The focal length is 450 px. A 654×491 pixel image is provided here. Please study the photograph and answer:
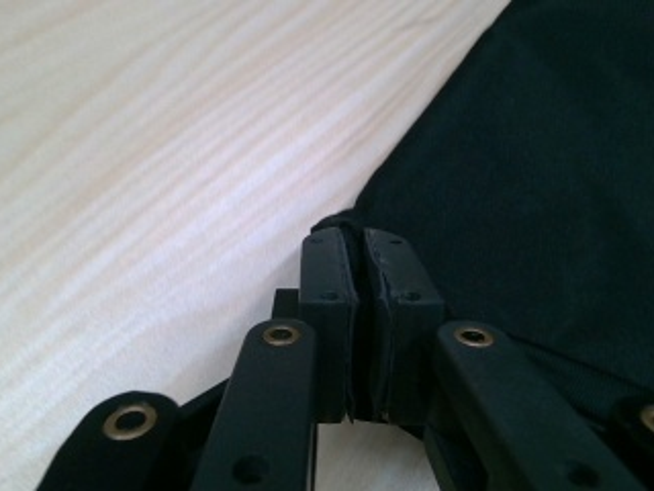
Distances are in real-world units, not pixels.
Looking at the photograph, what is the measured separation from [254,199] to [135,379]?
0.226 ft

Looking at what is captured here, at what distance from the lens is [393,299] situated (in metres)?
0.080

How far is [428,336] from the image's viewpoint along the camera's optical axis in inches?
3.16

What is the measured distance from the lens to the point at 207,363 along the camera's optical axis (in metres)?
0.124

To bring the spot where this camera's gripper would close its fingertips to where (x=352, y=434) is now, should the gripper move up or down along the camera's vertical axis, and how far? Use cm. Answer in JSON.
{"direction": "down", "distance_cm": 4.3}

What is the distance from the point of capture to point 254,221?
0.492 feet

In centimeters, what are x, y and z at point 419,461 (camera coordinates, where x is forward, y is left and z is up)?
(11.5, -2.4, -5.6)

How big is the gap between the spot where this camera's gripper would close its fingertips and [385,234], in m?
0.013

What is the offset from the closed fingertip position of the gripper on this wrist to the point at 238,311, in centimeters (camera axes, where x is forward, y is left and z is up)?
(1.9, 3.3, -1.2)

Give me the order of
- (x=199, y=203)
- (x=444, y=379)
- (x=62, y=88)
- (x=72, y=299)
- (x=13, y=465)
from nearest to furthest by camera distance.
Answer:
(x=444, y=379)
(x=13, y=465)
(x=72, y=299)
(x=199, y=203)
(x=62, y=88)

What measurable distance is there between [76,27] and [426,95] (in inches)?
6.34

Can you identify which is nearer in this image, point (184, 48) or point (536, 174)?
point (536, 174)

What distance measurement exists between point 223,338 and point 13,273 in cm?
7.1

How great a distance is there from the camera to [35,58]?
0.611ft

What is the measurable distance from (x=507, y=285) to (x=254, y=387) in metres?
0.099

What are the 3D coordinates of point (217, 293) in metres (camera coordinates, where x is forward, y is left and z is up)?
(0.135, 0.034, -0.015)

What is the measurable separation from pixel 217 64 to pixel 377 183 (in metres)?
0.092

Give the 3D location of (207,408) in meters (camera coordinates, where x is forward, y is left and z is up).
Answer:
(0.067, 0.018, -0.025)

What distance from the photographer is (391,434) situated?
11.8 centimetres

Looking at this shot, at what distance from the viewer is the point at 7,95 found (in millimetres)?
174

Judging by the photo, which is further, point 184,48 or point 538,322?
point 184,48

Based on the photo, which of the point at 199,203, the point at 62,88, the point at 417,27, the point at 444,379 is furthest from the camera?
the point at 417,27

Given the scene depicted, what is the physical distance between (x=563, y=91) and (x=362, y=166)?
0.328 feet

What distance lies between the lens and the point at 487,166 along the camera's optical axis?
171mm

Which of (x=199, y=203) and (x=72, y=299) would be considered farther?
(x=199, y=203)

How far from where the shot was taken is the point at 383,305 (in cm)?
8.3

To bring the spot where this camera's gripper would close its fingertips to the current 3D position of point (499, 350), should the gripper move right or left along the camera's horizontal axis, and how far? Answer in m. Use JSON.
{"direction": "right", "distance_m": 0.021}
